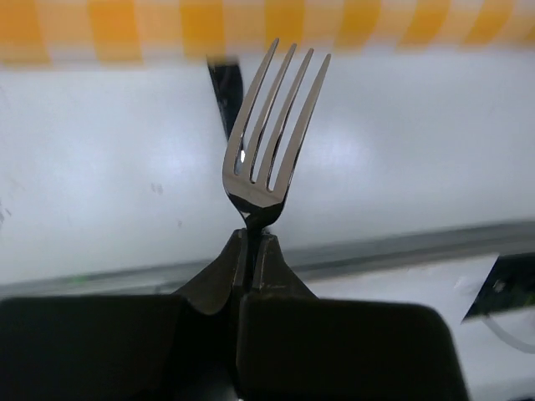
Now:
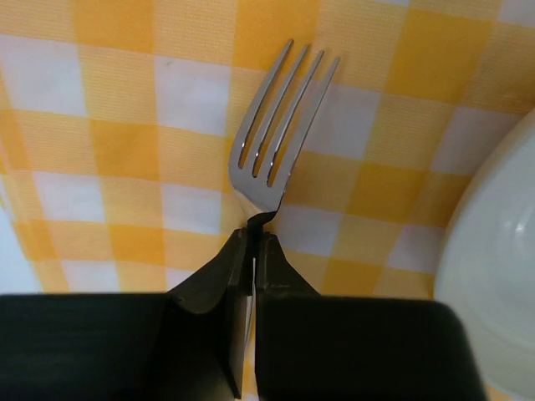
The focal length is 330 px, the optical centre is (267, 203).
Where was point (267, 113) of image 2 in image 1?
moved
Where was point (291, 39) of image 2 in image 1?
moved
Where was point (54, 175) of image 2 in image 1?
out of view
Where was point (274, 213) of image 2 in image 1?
moved
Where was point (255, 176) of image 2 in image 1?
moved
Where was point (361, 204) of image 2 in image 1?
out of view
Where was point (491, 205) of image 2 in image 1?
out of view
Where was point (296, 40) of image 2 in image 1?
moved
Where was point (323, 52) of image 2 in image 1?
moved
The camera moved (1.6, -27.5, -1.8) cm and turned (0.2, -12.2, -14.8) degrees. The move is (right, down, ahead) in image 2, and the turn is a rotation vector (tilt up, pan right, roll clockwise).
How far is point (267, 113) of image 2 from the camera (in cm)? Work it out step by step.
Same point in image 1: it moved, so can't triangulate
Estimated depth: about 11.8 cm
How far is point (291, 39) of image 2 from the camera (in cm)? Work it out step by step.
Same point in image 1: it moved, so can't triangulate
Estimated depth: about 10.5 cm
